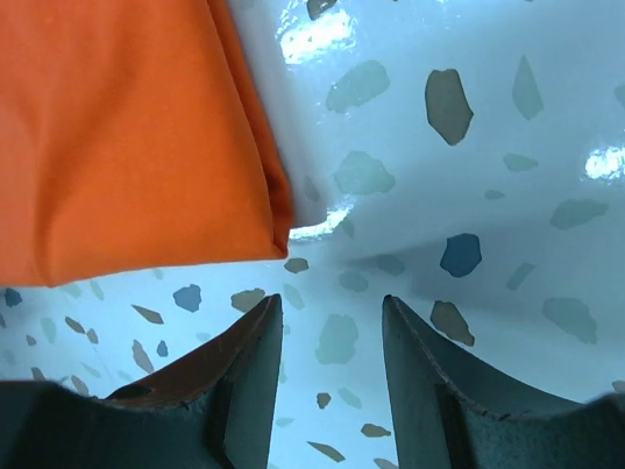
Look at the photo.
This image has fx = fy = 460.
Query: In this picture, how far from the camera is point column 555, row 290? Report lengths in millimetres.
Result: 133
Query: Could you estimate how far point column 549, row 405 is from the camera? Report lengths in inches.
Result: 2.5
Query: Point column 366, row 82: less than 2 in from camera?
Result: nope
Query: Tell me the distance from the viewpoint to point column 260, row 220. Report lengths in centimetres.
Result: 14.4
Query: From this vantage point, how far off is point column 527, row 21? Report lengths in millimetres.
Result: 111
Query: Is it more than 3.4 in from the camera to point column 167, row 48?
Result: yep
